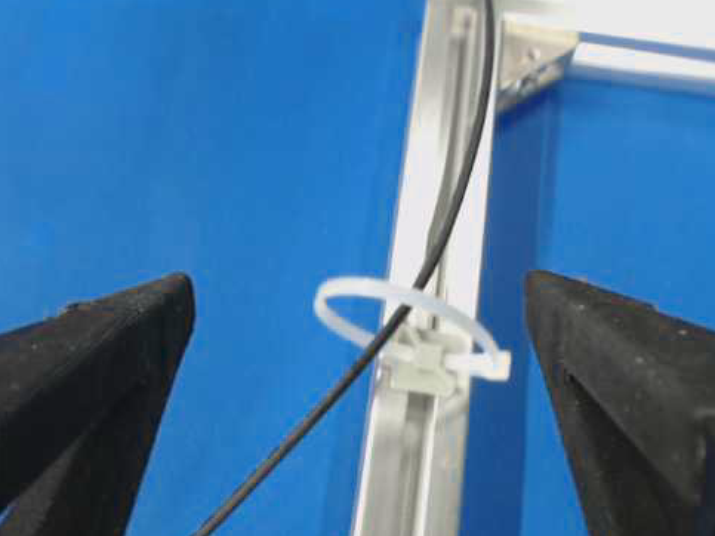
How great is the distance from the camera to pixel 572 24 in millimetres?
357

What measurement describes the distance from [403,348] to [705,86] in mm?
178

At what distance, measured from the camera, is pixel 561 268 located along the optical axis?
1.119 ft

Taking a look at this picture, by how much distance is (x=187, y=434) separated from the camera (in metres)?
0.305

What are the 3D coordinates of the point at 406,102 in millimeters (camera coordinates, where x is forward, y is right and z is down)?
(371, 19, -64)

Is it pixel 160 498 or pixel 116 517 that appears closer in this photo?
pixel 116 517

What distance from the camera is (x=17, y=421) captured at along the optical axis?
0.086 m

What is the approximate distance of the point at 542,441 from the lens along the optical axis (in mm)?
311

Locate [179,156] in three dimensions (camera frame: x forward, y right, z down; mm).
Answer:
(355, -65, -41)

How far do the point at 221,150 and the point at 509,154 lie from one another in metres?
0.108

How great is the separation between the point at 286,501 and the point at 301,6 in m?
0.202

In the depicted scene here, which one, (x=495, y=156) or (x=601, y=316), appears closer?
(x=601, y=316)

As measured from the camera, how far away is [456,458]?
0.279m

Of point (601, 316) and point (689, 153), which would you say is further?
point (689, 153)

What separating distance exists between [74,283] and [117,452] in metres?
0.214

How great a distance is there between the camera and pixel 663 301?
0.338 meters

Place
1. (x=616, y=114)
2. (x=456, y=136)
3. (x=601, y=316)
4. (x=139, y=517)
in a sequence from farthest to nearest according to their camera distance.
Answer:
(x=616, y=114)
(x=456, y=136)
(x=139, y=517)
(x=601, y=316)

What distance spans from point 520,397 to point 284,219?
103 millimetres

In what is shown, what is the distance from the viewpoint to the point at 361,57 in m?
0.381

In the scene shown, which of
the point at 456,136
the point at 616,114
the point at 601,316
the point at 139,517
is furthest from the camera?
the point at 616,114

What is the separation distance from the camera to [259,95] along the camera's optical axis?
36.9 centimetres

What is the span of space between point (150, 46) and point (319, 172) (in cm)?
8.8

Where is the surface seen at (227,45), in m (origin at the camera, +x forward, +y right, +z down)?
(0.381, -0.052, -0.088)
